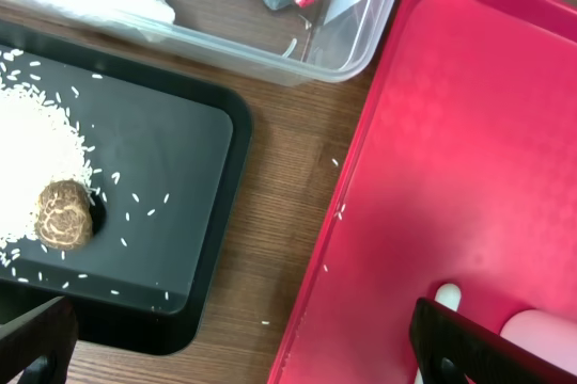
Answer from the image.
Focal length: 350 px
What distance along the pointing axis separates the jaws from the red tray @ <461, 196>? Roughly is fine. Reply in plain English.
Projected onto the approach axis, the distance from the fingertips to the red tray @ <461, 196> comes to 186 mm.
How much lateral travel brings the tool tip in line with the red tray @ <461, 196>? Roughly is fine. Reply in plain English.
To line the gripper up with the red tray @ <461, 196>, it needs to move 179 mm to the right.
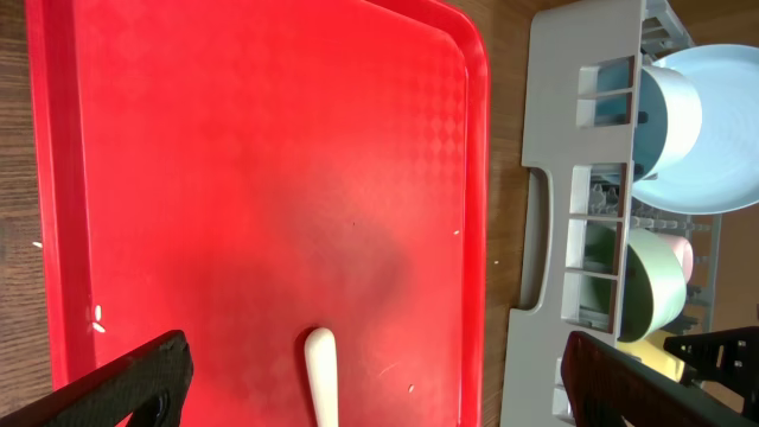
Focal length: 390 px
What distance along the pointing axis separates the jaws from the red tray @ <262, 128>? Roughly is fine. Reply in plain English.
Projected onto the approach axis, the distance from the fingertips to the red tray @ <262, 128> comes to 148 mm.
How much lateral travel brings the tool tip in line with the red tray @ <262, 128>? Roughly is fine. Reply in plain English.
To line the gripper up with the red tray @ <262, 128>, it needs to move 67 mm to the left.
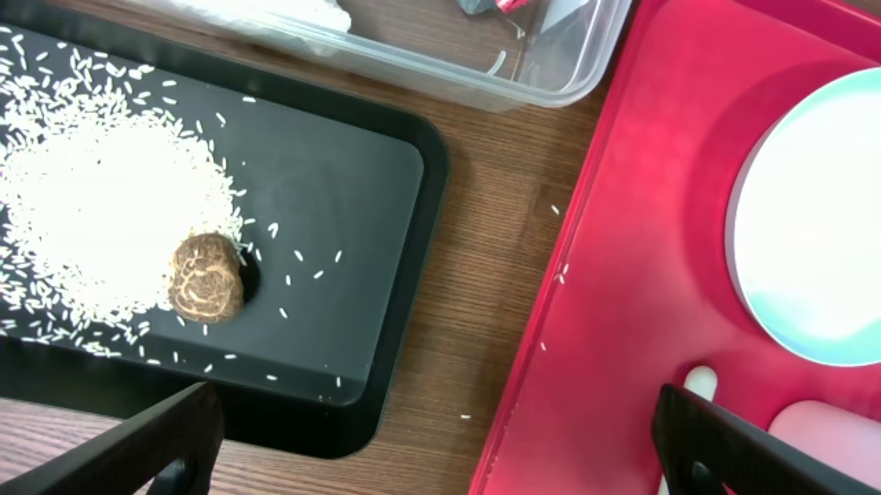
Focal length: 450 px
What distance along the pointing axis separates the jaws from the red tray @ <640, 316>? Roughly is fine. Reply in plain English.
Projected onto the approach axis, the distance from the fingertips to the red tray @ <640, 316> comes to 168 mm.
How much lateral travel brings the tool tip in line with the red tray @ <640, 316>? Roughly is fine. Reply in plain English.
To line the gripper up with the red tray @ <640, 316>, it needs to move 129 mm to the right.
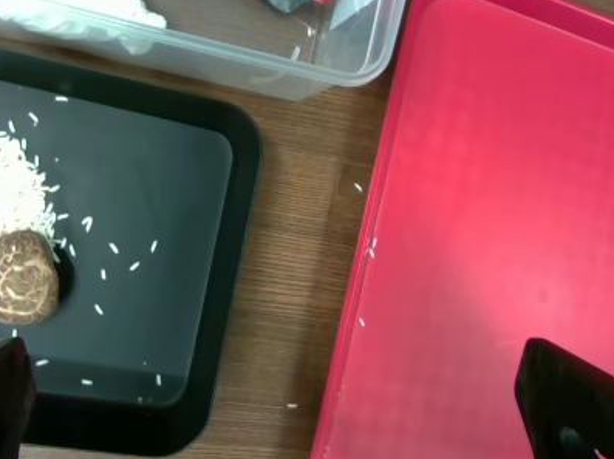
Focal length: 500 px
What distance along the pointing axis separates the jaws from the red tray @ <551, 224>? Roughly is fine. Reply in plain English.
Projected onto the approach axis, the distance from the fingertips to the red tray @ <551, 224> comes to 238 mm.
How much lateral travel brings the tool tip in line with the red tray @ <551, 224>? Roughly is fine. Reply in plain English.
To line the gripper up with the red tray @ <551, 224>, it needs to move 195 mm to the right.
